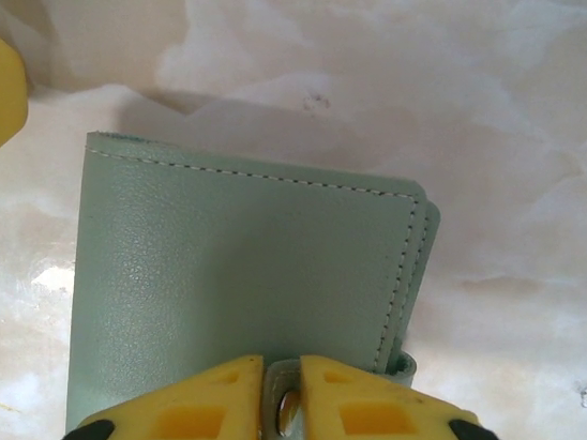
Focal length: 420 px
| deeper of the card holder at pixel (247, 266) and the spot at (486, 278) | the spot at (486, 278) |
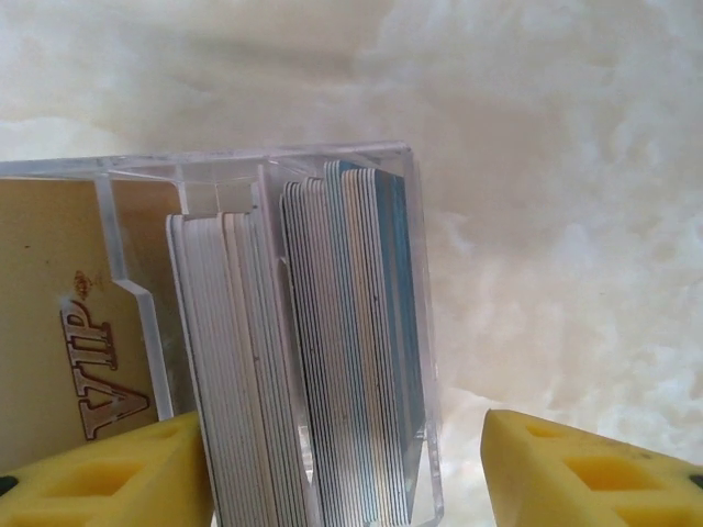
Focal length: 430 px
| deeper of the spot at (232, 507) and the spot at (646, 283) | the spot at (646, 283) |
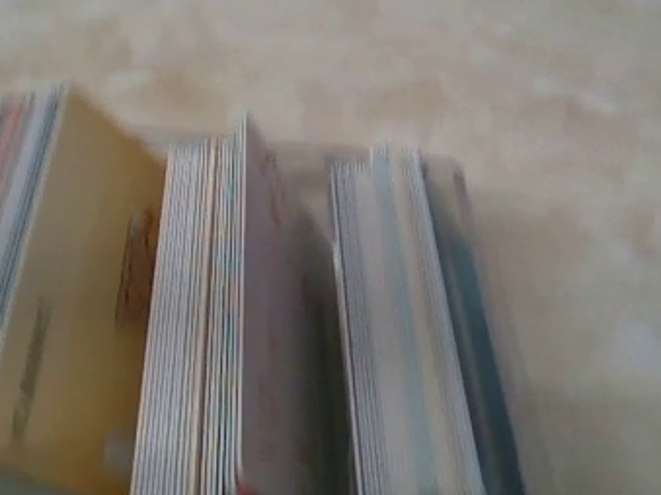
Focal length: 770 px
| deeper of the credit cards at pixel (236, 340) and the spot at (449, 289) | the spot at (449, 289) |
